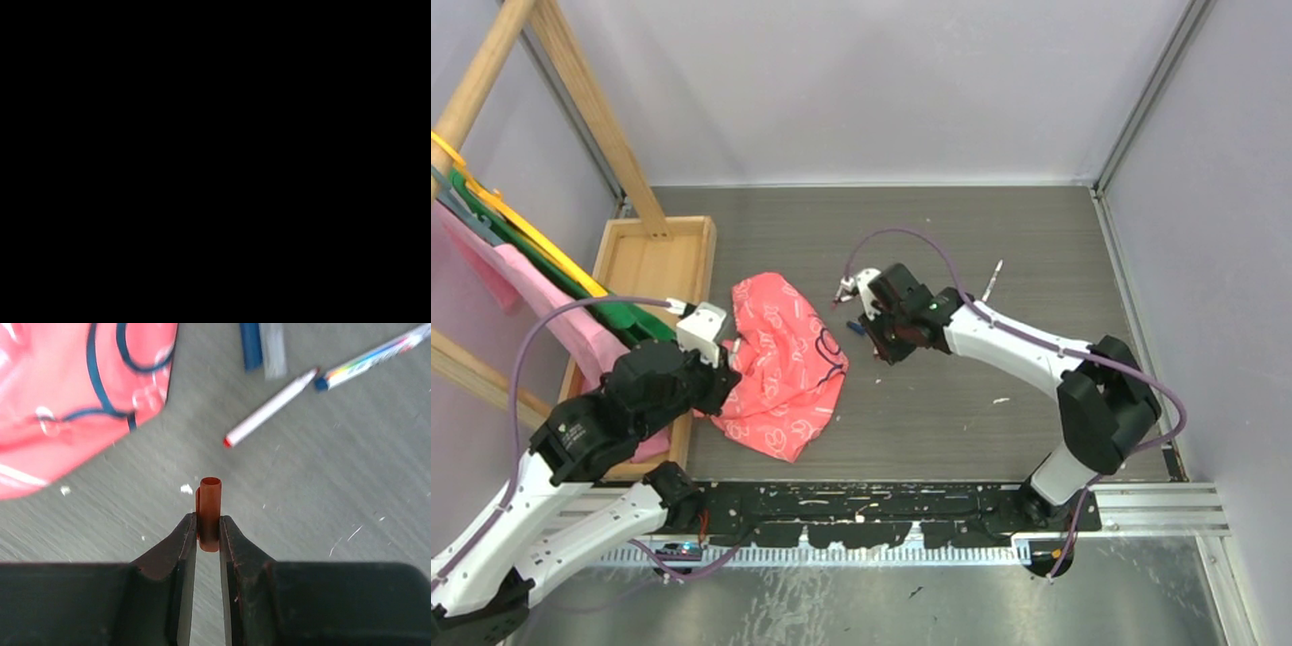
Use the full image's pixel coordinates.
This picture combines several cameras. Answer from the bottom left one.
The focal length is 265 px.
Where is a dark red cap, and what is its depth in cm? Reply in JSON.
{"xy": [209, 499], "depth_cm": 13.3}
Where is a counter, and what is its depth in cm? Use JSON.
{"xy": [323, 525], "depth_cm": 23.2}
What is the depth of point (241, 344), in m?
0.188
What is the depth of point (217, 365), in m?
0.194
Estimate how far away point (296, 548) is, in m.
0.240
